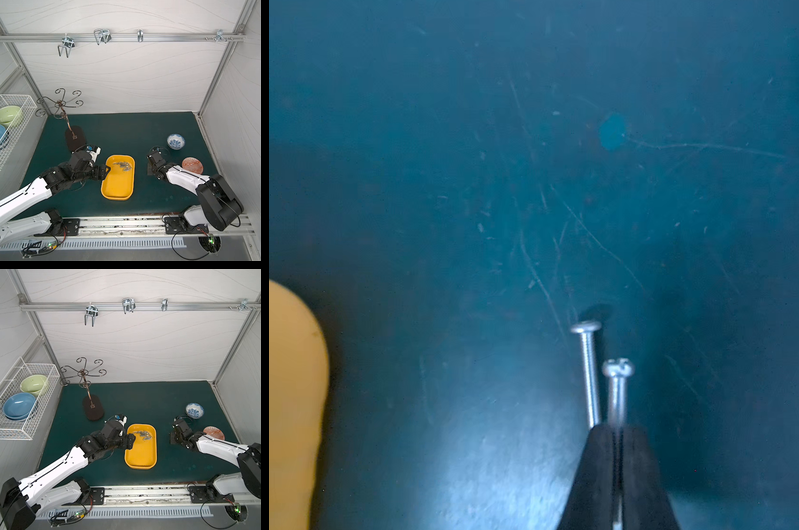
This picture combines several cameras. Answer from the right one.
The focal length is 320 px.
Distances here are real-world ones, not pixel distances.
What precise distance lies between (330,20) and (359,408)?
173 mm

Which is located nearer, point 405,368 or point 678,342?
point 678,342

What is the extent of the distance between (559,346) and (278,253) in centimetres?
13.4

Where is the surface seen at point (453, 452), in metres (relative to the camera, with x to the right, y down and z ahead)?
(-0.030, 0.070, 0.136)

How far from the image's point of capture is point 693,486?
106mm

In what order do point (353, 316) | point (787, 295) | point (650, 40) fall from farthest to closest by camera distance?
point (353, 316) → point (650, 40) → point (787, 295)

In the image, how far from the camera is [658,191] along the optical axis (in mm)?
123

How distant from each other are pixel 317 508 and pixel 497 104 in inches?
6.82

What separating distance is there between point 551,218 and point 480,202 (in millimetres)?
32

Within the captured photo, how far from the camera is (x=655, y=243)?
12.0 cm

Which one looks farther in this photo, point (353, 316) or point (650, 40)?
point (353, 316)

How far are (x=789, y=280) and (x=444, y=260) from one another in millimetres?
139

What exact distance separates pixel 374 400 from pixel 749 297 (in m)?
0.16

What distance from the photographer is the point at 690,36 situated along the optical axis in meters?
0.13

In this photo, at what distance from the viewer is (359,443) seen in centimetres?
14.8

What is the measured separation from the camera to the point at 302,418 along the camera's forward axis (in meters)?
0.14

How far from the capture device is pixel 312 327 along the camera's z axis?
0.15m

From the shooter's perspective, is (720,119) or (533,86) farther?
(533,86)

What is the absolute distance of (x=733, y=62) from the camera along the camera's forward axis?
0.391 feet

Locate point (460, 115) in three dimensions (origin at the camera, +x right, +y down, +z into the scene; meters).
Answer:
(-0.030, -0.062, 0.154)

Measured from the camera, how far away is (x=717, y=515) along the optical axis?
0.337 ft

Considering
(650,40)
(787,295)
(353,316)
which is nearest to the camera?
(787,295)

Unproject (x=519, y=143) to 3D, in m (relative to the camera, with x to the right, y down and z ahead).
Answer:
(-0.004, -0.049, 0.144)
